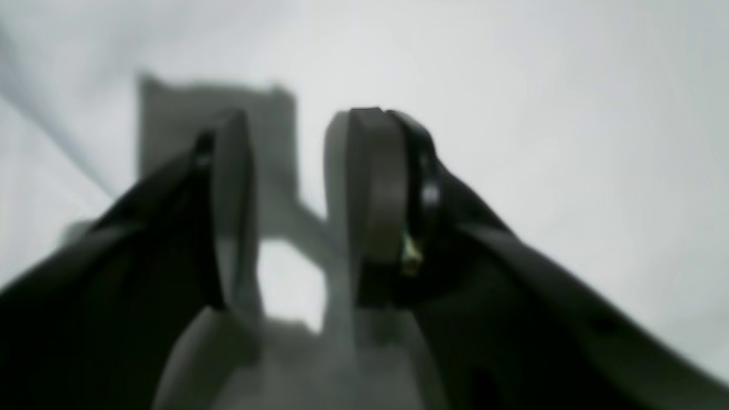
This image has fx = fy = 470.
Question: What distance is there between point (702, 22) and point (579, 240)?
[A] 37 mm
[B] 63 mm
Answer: B

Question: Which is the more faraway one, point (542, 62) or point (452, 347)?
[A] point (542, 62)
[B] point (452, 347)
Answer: A

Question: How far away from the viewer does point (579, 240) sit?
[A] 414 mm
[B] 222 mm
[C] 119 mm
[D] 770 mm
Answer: C

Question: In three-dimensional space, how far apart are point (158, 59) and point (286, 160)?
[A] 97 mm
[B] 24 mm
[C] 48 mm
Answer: C

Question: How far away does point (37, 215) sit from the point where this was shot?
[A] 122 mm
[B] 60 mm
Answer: A

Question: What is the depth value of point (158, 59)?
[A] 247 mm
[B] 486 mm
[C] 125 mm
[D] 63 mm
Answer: C

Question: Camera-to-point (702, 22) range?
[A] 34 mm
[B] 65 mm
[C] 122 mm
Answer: C

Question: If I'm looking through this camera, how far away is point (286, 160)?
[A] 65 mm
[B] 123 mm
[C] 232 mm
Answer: B

